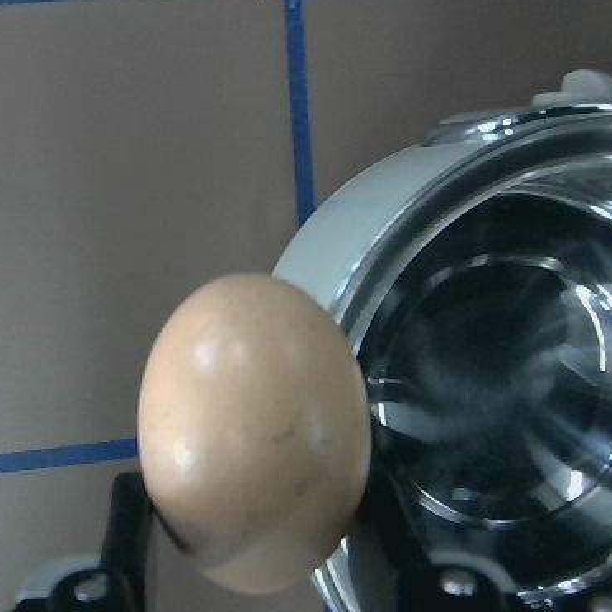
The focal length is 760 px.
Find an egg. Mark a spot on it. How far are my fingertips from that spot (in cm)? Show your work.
Where the fingertips would meet: pixel (249, 519), depth ~ 16.0 cm
Egg: pixel (254, 414), depth ~ 13.8 cm
Forward = object depth - fingertip depth = 13.8 - 16.0 = -2.2 cm
Right of the fingertips ~ -0.1 cm
Down from the fingertips ~ -2.7 cm
Distance = sqrt(forward**2 + right**2 + down**2) = sqrt((-2.2)**2 + (-0.1)**2 + (-2.7)**2) = 3.5 cm
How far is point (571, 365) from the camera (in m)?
0.382
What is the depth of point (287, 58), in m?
0.395
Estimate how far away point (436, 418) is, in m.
0.382
